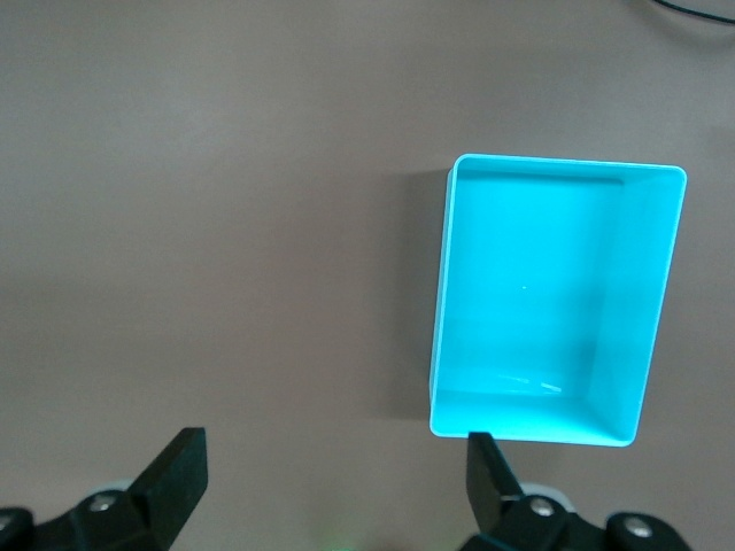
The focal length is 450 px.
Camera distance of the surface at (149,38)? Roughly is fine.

21 inches

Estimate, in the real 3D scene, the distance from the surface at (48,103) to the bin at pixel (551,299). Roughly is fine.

27 inches

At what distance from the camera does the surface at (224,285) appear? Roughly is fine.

23 inches

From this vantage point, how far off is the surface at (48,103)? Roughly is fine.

21 inches

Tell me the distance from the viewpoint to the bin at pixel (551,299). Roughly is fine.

23 inches

